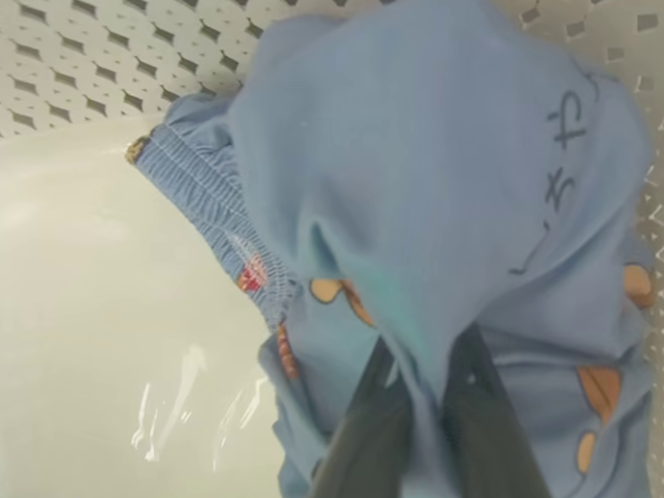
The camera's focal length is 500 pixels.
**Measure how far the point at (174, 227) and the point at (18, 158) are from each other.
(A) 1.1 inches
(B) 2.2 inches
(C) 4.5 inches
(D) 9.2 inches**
(B)

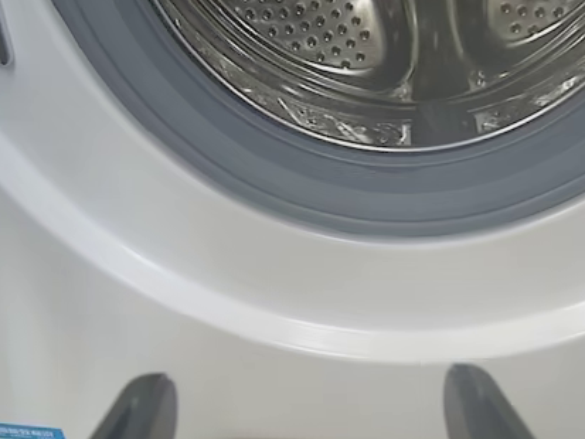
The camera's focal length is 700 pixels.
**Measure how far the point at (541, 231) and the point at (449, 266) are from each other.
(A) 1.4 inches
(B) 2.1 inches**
(B)

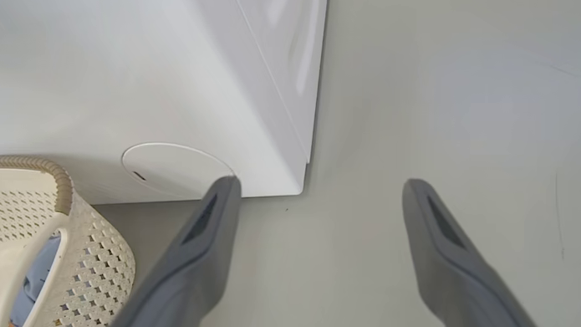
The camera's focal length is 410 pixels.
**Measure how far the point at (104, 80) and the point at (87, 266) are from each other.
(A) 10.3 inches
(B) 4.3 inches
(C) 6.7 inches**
(C)

